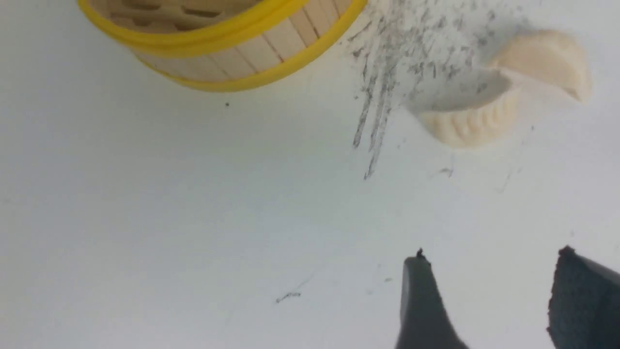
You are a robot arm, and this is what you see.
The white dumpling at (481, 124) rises 2.9 centimeters from the table.
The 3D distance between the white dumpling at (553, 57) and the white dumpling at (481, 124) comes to 5.3 centimeters.
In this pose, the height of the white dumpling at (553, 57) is 2.5 centimeters.
